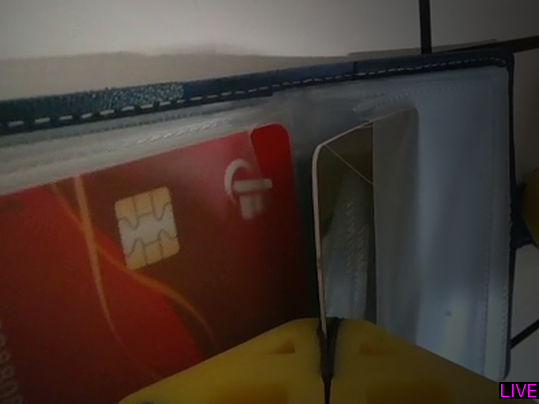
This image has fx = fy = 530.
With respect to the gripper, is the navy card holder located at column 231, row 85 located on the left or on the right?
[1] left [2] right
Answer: 1
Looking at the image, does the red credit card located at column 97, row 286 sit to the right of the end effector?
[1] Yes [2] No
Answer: 2
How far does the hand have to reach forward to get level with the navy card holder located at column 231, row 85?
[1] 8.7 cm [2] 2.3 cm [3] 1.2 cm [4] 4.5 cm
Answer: 2
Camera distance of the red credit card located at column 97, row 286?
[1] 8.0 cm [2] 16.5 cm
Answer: 1
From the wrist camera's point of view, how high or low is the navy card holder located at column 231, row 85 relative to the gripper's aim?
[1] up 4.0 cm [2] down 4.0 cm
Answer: 1
